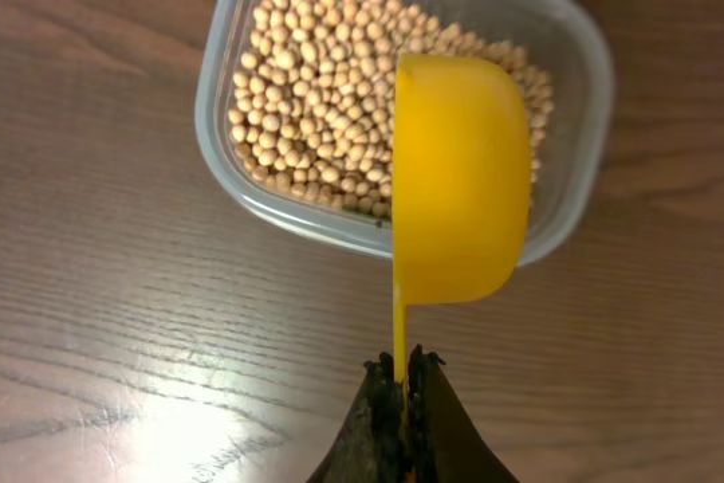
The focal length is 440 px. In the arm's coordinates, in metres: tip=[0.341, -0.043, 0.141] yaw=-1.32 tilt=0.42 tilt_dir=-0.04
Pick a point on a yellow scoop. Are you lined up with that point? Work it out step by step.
Yellow scoop: at (463, 132)
Where the gripper would land: (357, 294)
Offset right in the picture ≈ 0.015 m
Offset up in the picture ≈ 0.058 m
Picture right, in the arm's axes = (cos(yaw), sin(yaw)) = (cos(-1.32), sin(-1.32)) = (0.248, -0.969)
Picture up, in the arm's axes = (-sin(yaw), cos(yaw)) = (0.969, 0.248)
Move = offset right × picture right + offset up × picture up = 0.015 × (0.248, -0.969) + 0.058 × (0.969, 0.248) = (0.060, 0.000) m
New position = tip + move = (0.341, -0.043) + (0.060, 0.000) = (0.401, -0.043) m
Length of the move = √(0.060² + 0.000²) = 0.060 m
Lined up (within 0.02 m)? 0.060 ≥ 0.02, so no
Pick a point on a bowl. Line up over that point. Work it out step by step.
Bowl: at (549, 26)
Where the gripper would land: (357, 294)
Offset right in the picture ≈ 0.076 m
Offset up in the picture ≈ 0.123 m
Picture right, in the arm's axes = (cos(yaw), sin(yaw)) = (cos(-1.32), sin(-1.32)) = (0.248, -0.969)
Picture up, in the arm's axes = (-sin(yaw), cos(yaw)) = (0.969, 0.248)
Move = offset right × picture right + offset up × picture up = 0.076 × (0.248, -0.969) + 0.123 × (0.969, 0.248) = (0.138, -0.043) m
New position = tip + move = (0.341, -0.043) + (0.138, -0.043) = (0.479, -0.086) m
Length of the move = √(0.138² + (-0.043)²) = 0.145 m
Lined up before the move (within 0.02 m)? 0.145 ≥ 0.02, so no
